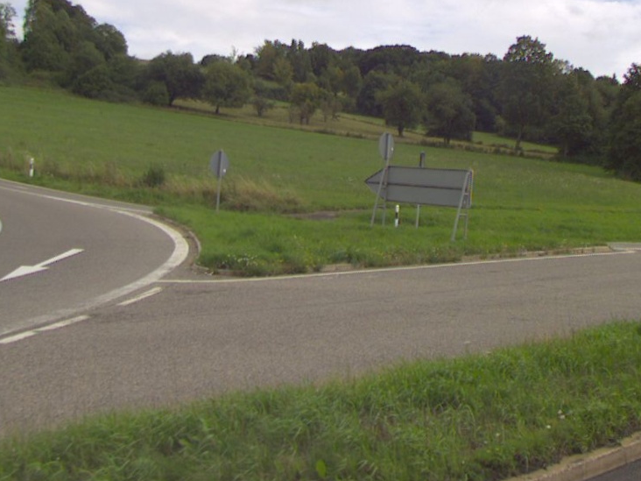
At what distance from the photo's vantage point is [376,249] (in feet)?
57.7

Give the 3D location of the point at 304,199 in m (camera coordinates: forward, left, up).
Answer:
(36.31, 0.72, 1.65)

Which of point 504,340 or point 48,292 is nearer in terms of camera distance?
point 504,340

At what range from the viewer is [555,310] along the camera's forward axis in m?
11.6

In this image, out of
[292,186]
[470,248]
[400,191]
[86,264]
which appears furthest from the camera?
[292,186]

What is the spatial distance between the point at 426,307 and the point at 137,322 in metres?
3.93

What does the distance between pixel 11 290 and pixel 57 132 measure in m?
65.8

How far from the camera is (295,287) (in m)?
13.5

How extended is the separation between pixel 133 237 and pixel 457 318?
37.1ft

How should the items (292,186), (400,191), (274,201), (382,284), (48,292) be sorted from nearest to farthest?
(48,292), (382,284), (400,191), (274,201), (292,186)

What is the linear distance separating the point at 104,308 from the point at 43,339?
95.5 inches

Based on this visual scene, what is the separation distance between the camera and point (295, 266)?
51.8 ft

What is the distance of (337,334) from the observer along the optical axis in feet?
29.9

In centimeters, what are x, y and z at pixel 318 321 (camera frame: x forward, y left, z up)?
(1014, 5, -89)

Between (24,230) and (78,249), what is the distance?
398 cm

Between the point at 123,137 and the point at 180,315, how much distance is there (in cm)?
6812

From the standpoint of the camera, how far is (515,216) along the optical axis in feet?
117

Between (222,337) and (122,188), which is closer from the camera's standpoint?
(222,337)

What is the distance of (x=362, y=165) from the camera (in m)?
67.3

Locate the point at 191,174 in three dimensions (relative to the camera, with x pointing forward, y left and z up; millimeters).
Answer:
(43196, 6524, 3188)

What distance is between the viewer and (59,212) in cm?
2539

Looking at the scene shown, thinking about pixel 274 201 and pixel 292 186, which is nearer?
pixel 274 201

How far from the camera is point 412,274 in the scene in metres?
15.8
